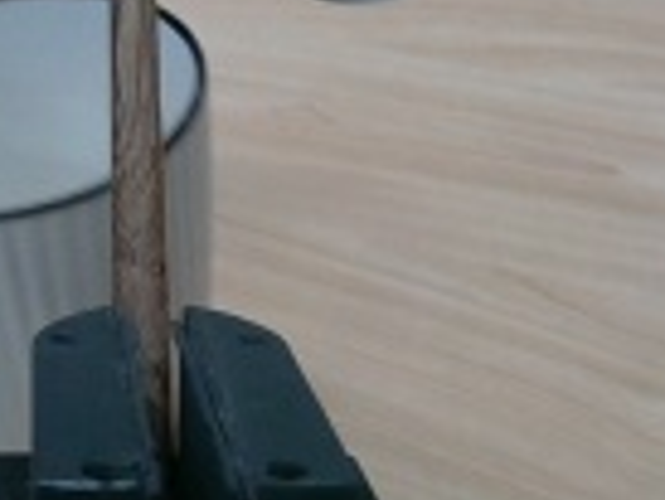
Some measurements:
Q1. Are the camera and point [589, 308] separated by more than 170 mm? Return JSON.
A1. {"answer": true}

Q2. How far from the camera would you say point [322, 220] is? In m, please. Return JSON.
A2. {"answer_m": 0.346}

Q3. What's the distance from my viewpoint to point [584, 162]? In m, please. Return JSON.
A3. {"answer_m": 0.373}

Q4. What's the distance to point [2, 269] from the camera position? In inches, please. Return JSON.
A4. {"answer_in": 8.1}

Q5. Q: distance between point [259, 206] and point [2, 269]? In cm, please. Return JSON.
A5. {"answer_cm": 15.1}

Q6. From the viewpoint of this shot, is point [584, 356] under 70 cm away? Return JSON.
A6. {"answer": true}

